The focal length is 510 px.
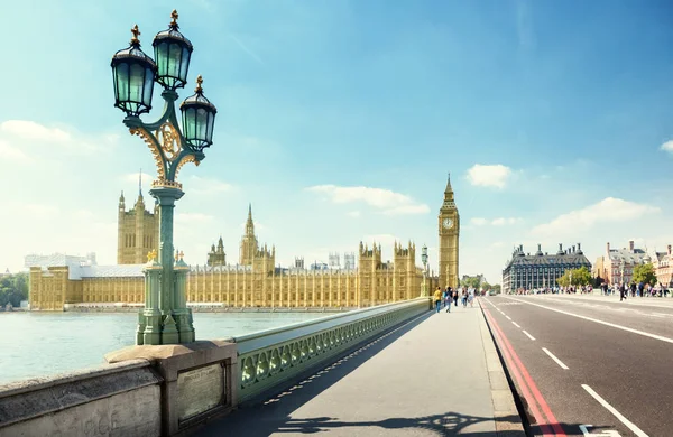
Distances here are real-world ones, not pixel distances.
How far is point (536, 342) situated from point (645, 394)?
8.29 meters

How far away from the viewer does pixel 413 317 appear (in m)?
31.3

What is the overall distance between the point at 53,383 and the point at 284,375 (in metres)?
5.70

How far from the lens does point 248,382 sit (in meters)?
8.41

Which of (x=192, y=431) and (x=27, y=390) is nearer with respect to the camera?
(x=27, y=390)

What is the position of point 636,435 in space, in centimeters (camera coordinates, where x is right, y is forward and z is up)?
(376, 639, -272)

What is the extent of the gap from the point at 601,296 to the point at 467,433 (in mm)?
75807

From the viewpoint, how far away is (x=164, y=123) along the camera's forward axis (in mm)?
7375

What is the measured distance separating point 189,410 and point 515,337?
14.4 metres

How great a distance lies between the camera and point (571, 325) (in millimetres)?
22109

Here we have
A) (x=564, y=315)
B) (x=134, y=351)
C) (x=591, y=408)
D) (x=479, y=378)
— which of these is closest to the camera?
(x=134, y=351)

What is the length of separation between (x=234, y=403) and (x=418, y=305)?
29288 millimetres

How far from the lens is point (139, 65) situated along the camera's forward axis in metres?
6.80

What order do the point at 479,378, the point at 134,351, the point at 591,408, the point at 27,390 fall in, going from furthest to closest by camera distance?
the point at 479,378, the point at 591,408, the point at 134,351, the point at 27,390

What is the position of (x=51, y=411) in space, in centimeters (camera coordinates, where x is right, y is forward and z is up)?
(-254, 454, -172)

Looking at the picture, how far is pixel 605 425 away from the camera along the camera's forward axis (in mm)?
6863

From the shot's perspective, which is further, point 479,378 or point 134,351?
point 479,378

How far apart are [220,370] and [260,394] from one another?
1521mm

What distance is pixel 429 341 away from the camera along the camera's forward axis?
56.0 feet

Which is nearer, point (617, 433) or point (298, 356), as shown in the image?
point (617, 433)

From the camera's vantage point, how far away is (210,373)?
716cm

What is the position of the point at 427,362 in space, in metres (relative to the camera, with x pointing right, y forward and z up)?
(2.20, 12.28, -3.47)

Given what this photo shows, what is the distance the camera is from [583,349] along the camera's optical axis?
1431 centimetres
